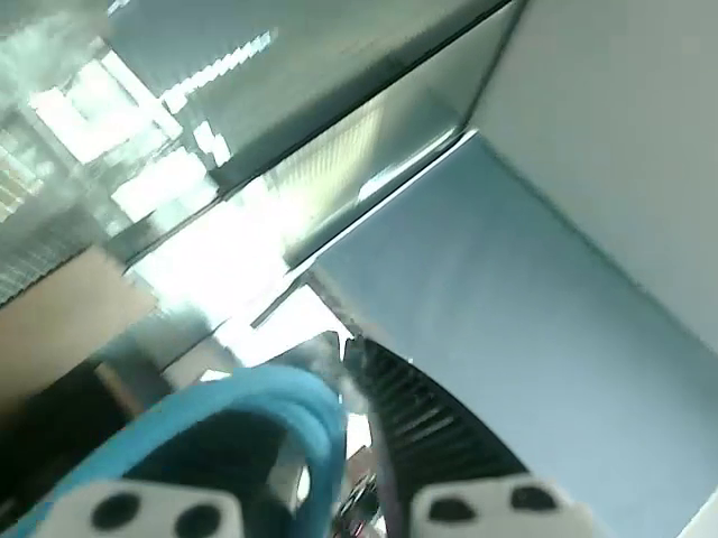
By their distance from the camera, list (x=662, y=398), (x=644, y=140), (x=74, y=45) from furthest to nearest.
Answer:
1. (x=662, y=398)
2. (x=644, y=140)
3. (x=74, y=45)

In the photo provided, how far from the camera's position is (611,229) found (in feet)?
4.999

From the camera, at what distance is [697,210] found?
1245mm

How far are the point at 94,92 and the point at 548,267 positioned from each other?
4.733ft

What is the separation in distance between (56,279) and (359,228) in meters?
1.052

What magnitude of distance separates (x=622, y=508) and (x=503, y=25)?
1.482 m

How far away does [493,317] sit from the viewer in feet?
5.746

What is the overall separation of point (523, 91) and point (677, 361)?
3.254 feet

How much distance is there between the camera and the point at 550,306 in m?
1.729

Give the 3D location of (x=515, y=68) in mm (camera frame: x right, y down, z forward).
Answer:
(403, -555, 1405)

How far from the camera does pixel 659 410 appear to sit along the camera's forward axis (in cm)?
162.2

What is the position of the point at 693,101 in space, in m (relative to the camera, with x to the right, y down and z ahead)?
(0.686, -0.356, 1.071)

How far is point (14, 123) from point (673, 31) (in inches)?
46.75

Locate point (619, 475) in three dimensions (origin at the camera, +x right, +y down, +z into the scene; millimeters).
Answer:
(797, 659, 1617)

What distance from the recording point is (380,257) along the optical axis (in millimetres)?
1857

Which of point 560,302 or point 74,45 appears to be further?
point 560,302

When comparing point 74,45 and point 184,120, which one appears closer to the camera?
point 74,45

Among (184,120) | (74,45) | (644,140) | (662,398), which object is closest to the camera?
(74,45)

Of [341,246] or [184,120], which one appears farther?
[341,246]

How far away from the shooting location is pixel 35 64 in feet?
2.249

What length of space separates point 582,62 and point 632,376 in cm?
101.1

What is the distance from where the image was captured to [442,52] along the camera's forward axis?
122.5 cm

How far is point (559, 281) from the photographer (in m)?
1.734
